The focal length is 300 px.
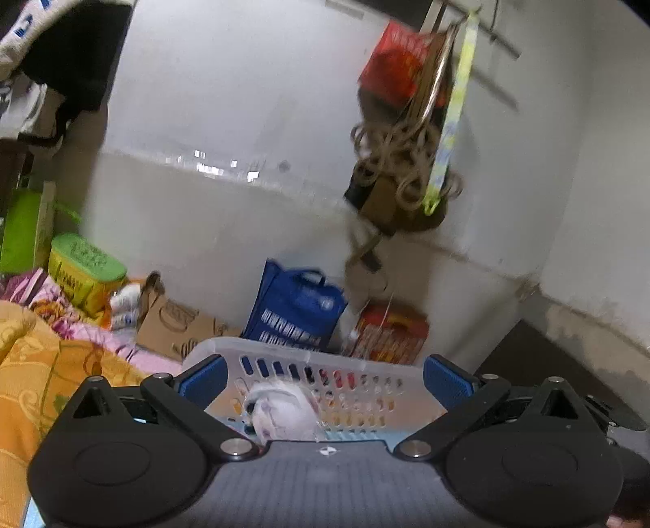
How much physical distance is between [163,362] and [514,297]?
1.37 meters

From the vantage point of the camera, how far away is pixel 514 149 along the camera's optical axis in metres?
0.92

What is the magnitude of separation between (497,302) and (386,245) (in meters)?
0.60

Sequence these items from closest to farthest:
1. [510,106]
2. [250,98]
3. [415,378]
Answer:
[415,378] < [250,98] < [510,106]

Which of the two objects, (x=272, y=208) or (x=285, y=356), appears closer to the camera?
(x=285, y=356)

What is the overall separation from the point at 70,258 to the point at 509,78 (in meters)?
1.68

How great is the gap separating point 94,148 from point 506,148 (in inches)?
57.77

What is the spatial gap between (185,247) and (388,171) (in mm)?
636

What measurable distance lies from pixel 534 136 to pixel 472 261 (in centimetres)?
62.9

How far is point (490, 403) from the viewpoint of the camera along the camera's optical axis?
76 millimetres

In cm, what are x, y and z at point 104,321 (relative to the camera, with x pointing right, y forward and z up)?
(-67.3, 74.0, -10.1)

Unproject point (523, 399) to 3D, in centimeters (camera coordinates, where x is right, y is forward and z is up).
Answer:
(6.6, 8.0, -3.7)

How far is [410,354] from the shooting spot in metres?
1.10

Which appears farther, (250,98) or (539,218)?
(539,218)

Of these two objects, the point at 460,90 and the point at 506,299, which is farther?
the point at 506,299

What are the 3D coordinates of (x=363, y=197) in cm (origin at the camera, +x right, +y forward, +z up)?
(9.5, 71.7, 22.3)

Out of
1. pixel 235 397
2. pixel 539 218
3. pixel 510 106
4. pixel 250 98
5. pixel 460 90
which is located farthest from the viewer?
pixel 539 218

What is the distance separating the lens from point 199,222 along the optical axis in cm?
85.1

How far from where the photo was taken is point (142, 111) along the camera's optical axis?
0.69 meters

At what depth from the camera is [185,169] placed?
2.582ft

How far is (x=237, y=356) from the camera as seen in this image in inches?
10.61

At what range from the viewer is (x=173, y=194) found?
2.640 ft

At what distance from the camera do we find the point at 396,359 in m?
1.10
